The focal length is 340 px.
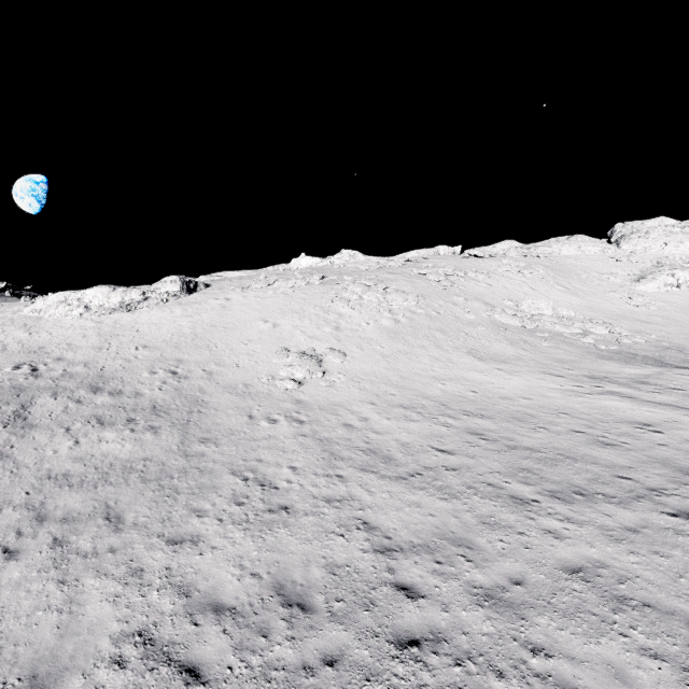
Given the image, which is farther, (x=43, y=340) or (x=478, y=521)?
(x=43, y=340)

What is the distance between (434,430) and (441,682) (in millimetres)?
8950

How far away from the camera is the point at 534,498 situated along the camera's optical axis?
9.82m

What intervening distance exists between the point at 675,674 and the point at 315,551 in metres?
6.57

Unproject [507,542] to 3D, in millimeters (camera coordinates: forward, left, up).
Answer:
(8359, -3958, -4794)

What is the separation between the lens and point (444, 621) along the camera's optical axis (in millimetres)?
6488

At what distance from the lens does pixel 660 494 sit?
32.2ft

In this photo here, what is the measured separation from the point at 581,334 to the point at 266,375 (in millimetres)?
23265

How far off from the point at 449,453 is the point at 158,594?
9229mm

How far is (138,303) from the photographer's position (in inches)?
1229

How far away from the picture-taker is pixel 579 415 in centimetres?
1483

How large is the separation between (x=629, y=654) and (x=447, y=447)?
706cm

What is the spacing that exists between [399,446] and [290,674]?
7.91 meters

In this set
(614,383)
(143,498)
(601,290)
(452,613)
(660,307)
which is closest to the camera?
(452,613)

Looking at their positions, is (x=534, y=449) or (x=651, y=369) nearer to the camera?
(x=534, y=449)

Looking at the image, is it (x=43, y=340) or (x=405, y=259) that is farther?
(x=405, y=259)

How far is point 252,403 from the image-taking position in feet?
53.5

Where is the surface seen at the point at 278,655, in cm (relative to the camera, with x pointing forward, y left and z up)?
(599, 115, -540)

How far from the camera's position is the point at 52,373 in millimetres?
18719

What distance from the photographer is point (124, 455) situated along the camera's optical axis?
1221cm

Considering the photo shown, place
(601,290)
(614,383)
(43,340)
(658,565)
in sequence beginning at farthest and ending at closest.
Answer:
(601,290), (43,340), (614,383), (658,565)

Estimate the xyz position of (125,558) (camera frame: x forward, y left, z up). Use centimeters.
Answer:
(804, 511, -499)

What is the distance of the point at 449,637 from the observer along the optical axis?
6195 mm
